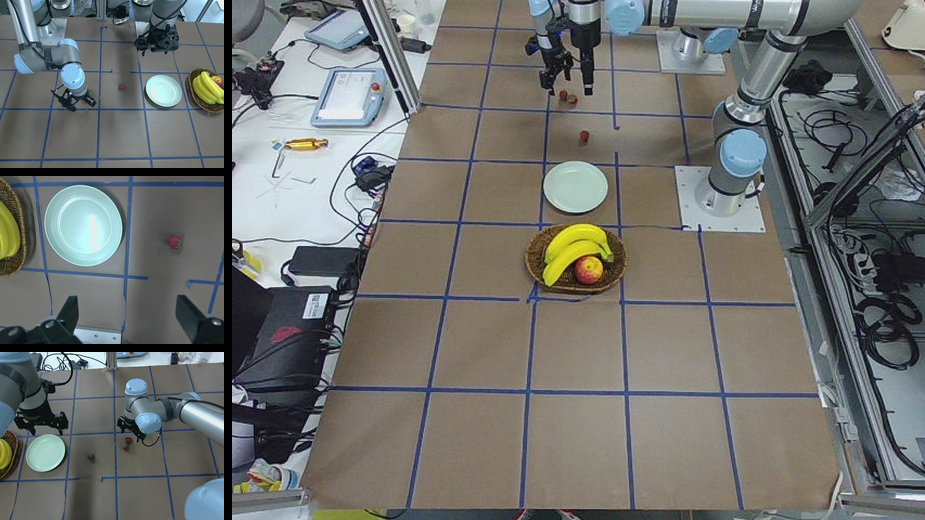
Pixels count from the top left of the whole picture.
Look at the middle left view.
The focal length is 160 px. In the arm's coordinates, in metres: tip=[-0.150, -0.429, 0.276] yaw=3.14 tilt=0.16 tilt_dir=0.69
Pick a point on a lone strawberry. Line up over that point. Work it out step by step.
Lone strawberry: pixel (174, 241)
Going straight down, the gripper lands at: (134, 242)
Gap right in the picture ≈ 0.093 m
Gap up in the picture ≈ 0.008 m
Picture right, in the arm's axes = (cos(yaw), sin(yaw)) = (cos(3.14), sin(3.14)) = (-1.000, 0.002)
Picture up, in the arm's axes = (-sin(yaw), cos(yaw)) = (-0.002, -1.000)
Move = gap right × picture right + gap up × picture up = 0.093 × (-1.000, 0.002) + 0.008 × (-0.002, -1.000) = (-0.093, -0.008) m
Goal = tip + move = (-0.150, -0.429) + (-0.093, -0.008) = (-0.243, -0.437) m
Distance to move = √((-0.093)² + (-0.008)²) = 0.093 m
Already lined up (within 0.02 m)? 0.093 ≥ 0.02, so no
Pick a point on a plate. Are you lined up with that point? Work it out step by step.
Plate: pixel (83, 224)
Going straight down, the gripper lands at: (134, 242)
Gap right in the picture ≈ -0.127 m
Gap up in the picture ≈ 0.046 m
Picture right, in the arm's axes = (cos(yaw), sin(yaw)) = (cos(3.14), sin(3.14)) = (-1.000, 0.002)
Picture up, in the arm's axes = (-sin(yaw), cos(yaw)) = (-0.002, -1.000)
Move = gap right × picture right + gap up × picture up = -0.127 × (-1.000, 0.002) + 0.046 × (-0.002, -1.000) = (0.127, -0.046) m
Goal = tip + move = (-0.150, -0.429) + (0.127, -0.046) = (-0.023, -0.475) m
Distance to move = √(0.127² + (-0.046)²) = 0.135 m
Lined up (within 0.02 m)? 0.135 ≥ 0.02, so no
